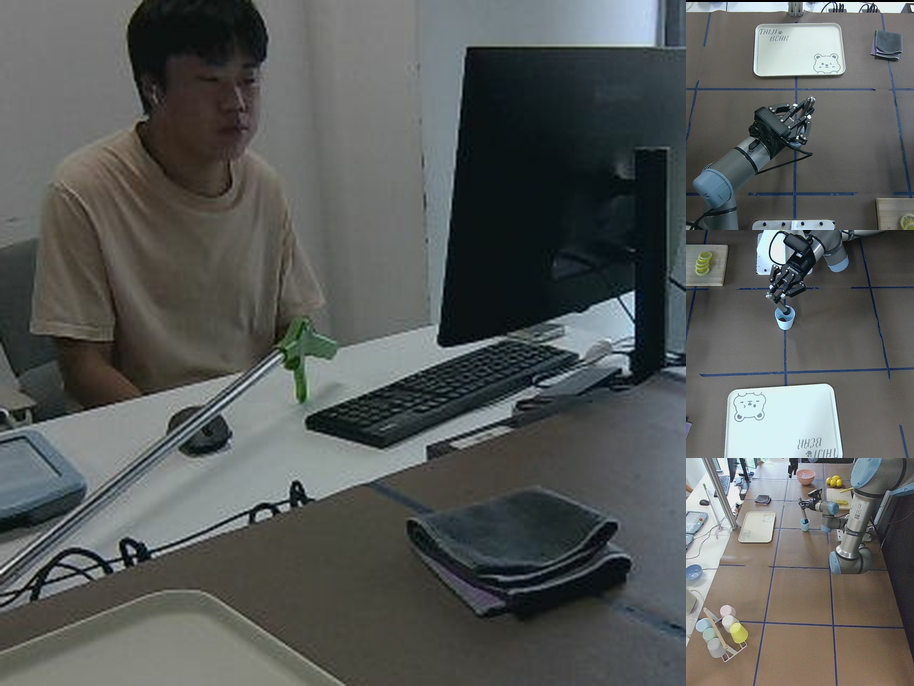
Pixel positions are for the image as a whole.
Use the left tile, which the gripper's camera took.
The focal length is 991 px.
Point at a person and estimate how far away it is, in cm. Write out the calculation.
Location: (176, 227)
Endpoints: (40, 213), (268, 166)
Size in the image = √((268 - 40)² + (213 - 166)²) = 233 px
Actual size ≈ 36.1 cm
Distance = focal length · actual size / size in the image = 991 · 36.1 / 233 = 153.5 cm
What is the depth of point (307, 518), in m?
0.791
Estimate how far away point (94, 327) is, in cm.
149.1
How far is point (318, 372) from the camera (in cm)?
150.6
